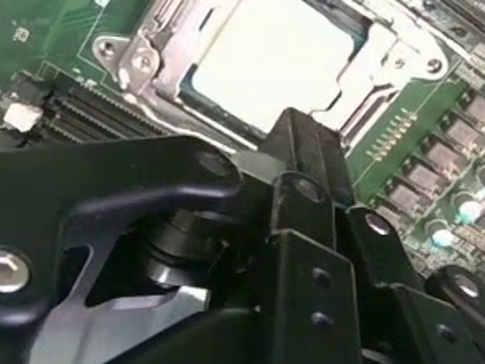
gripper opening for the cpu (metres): 0.05
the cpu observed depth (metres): 0.21
